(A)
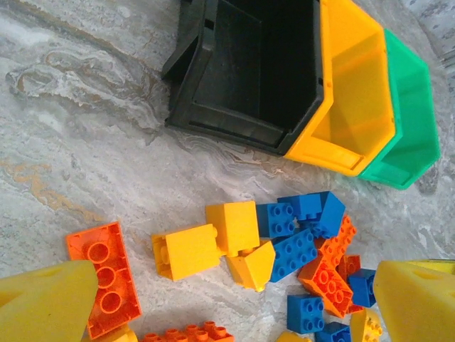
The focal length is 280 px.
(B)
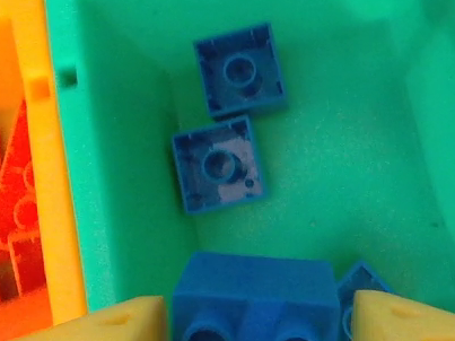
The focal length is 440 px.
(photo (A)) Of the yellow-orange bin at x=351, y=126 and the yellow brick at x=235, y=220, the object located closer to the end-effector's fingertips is the yellow brick.
